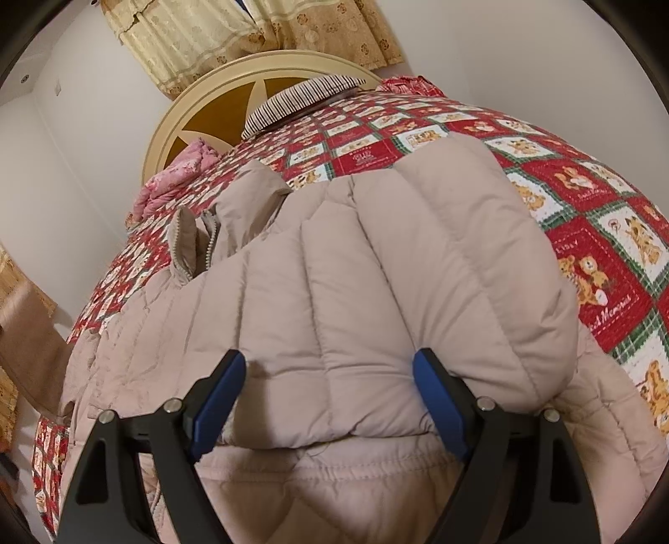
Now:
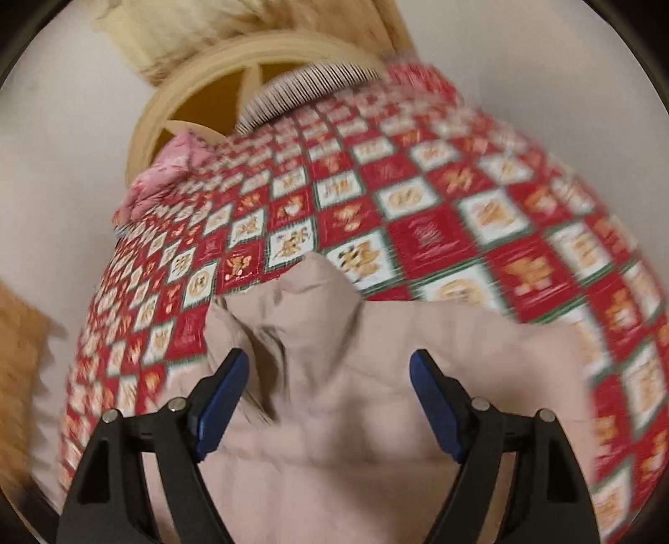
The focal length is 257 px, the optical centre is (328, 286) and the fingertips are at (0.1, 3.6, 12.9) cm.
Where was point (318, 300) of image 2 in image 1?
[252, 179]
